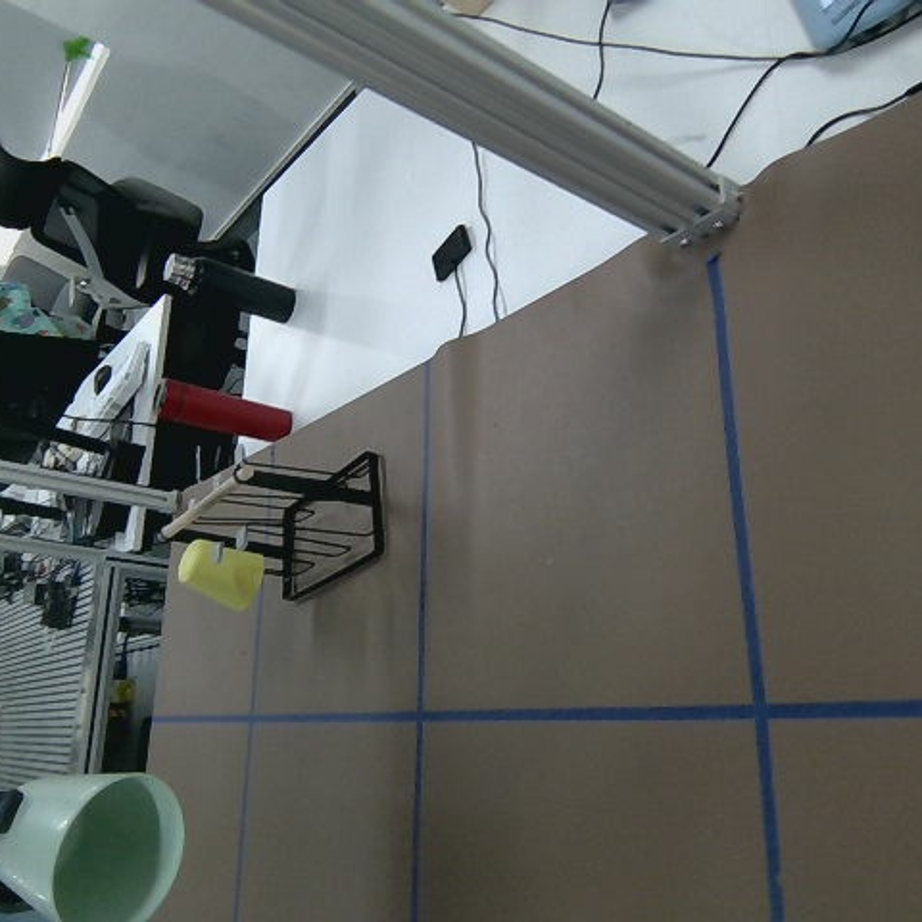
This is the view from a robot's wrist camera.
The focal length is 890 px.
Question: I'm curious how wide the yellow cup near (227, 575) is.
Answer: 6.3 cm

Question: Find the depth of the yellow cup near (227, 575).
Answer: 107.8 cm

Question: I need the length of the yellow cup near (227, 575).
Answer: 9.7 cm

